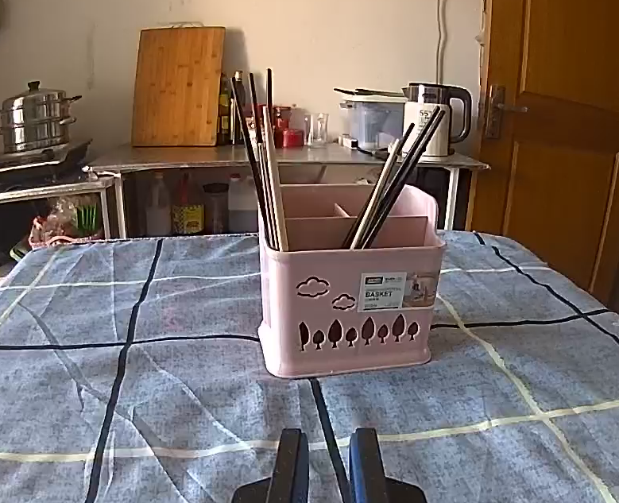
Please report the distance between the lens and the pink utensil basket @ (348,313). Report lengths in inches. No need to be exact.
16in
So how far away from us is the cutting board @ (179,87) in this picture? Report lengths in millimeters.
1627mm
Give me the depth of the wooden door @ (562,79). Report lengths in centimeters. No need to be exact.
150cm
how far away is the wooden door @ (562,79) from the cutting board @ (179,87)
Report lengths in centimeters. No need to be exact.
135cm
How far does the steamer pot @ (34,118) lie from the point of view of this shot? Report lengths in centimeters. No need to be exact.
132cm
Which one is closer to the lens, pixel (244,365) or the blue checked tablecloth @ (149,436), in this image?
the blue checked tablecloth @ (149,436)
